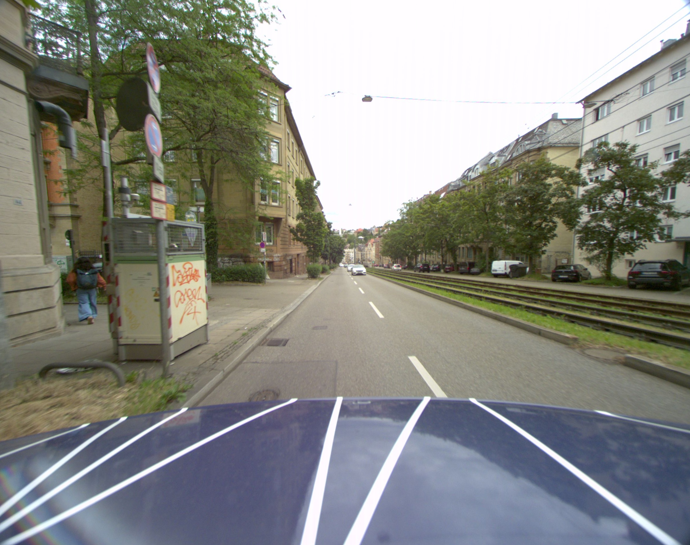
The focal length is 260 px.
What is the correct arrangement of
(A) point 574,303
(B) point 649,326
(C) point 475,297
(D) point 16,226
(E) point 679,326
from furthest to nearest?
(C) point 475,297, (A) point 574,303, (E) point 679,326, (B) point 649,326, (D) point 16,226

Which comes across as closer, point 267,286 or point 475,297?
point 475,297

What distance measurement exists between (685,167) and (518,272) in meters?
14.7

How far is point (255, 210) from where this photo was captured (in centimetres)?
2004

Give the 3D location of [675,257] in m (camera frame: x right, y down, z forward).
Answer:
(22.83, -1.06, 18.41)

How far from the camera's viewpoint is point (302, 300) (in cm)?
1155

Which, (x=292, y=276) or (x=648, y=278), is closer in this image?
(x=648, y=278)

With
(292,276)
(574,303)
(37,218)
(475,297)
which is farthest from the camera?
(292,276)

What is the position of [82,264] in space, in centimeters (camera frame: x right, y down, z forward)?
(-627, -20, 601)

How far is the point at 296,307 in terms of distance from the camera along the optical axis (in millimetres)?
9886

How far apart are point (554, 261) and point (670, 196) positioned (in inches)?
513

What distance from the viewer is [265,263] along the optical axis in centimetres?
2183

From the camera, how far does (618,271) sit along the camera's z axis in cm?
2213

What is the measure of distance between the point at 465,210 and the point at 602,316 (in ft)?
89.1

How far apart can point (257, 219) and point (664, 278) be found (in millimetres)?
24962

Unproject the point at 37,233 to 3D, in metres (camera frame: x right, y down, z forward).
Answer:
(-5.77, -0.72, 4.69)

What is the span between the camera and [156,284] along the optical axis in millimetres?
3274

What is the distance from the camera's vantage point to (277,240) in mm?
22376

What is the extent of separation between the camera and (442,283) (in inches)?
800

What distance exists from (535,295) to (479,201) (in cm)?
1859

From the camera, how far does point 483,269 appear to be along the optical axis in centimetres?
3121

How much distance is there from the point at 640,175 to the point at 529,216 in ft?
31.2

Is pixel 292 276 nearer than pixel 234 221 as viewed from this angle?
No
